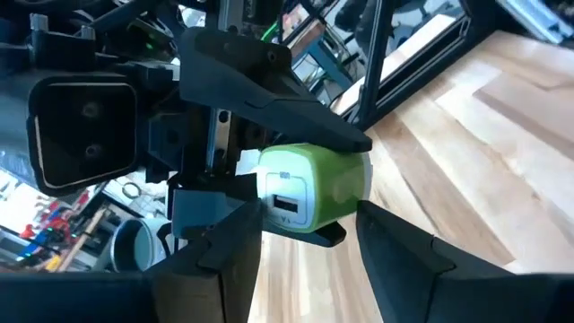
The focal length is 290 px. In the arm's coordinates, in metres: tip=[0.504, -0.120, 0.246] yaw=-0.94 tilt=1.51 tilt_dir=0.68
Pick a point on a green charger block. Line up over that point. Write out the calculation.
Green charger block: at (314, 179)
Where the gripper would land: (315, 214)
Error right in the picture ≈ 0.012 m
Error up in the picture ≈ -0.011 m (measured parallel to the ground, though from here the point appears above the landing spot)
Picture right, in the arm's axes = (cos(yaw), sin(yaw)) = (cos(-0.94), sin(-0.94)) = (0.590, -0.808)
Picture up, in the arm's axes = (-sin(yaw), cos(yaw)) = (0.808, 0.590)
Move = error right * picture right + error up * picture up = 0.012 * (0.590, -0.808) + (-0.011) * (0.808, 0.590) = (-0.002, -0.016) m
Target = tip + move = (0.504, -0.120) + (-0.002, -0.016) = (0.502, -0.136) m
Distance to move = sqrt((-0.002)^2 + (-0.016)^2) = 0.016 m
Lined up to begin with (within 0.02 m)? 0.016 < 0.02, so yes
